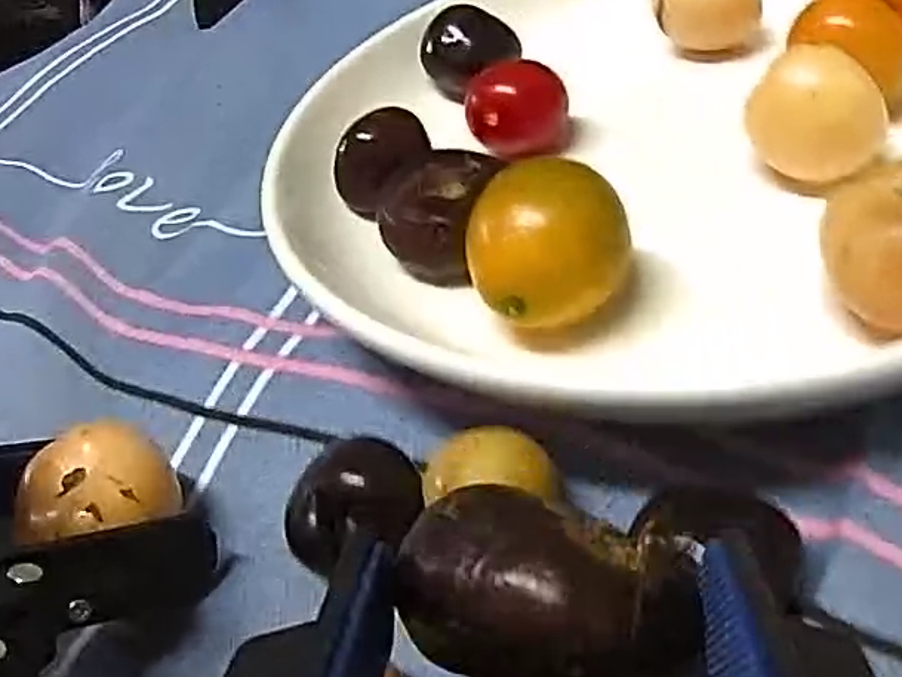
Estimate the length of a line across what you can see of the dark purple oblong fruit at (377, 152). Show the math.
Real size ≈ 3.2 cm
Edge pixels: (339, 196), (413, 114)
Size in the image = √((413 - 339)² + (196 - 114)²) = 110 px
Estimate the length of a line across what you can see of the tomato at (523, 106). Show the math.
Real size ≈ 3.1 cm
Edge pixels: (466, 118), (568, 98)
Size in the image = √((568 - 466)² + (118 - 98)²) = 104 px
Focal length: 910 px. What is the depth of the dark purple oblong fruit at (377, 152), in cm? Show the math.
Depth = focal length · real size / size in the image = 910 · 3.2 / 110 = 26.5 cm
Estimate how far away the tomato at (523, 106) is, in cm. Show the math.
Depth = focal length · real size / size in the image = 910 · 3.1 / 104 = 27.1 cm
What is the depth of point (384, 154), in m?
0.25
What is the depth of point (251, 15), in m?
0.45
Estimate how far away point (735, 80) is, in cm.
29.4
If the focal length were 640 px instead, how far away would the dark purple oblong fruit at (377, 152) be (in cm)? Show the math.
Depth = focal length · real size / size in the image = 640 · 3.2 / 110 = 18.6 cm
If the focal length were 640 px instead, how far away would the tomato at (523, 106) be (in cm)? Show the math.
Depth = focal length · real size / size in the image = 640 · 3.1 / 104 = 19.1 cm
